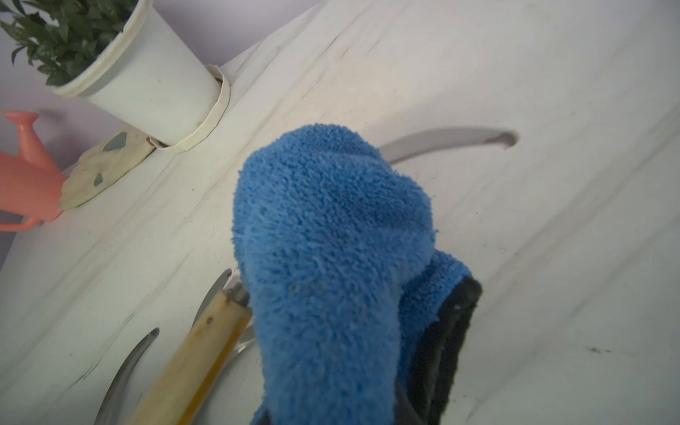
Q: Which one is more in the foreground, the surface at <157, 250> or the surface at <576, 64>?
1: the surface at <576, 64> 2: the surface at <157, 250>
A: 1
Q: If you measured straight from the surface at <576, 64> to the surface at <276, 91> with a ruler, what would you get?
1: 34.1 cm 2: 17.7 cm 3: 9.2 cm 4: 4.8 cm
A: 1
Q: Not the pixel distance, the real one: how far is the surface at <489, 45> from the surface at <157, 250>?
1: 22.0 cm 2: 47.0 cm
A: 2
Q: Checking: how far is the surface at <537, 125> from my camera right now?
1: 11.8 cm 2: 6.9 cm 3: 20.3 cm
A: 3
Q: If I'm looking through this camera, how far away is the surface at <509, 137>?
1: 20.8 cm 2: 12.9 cm
A: 1
Q: Quick one: depth of the surface at <276, 91>?
1: 61.9 cm 2: 36.0 cm 3: 106.6 cm 4: 183.6 cm
A: 2
Q: What distance is there between the surface at <537, 125> and the surface at <509, 137>?
A: 2.2 cm
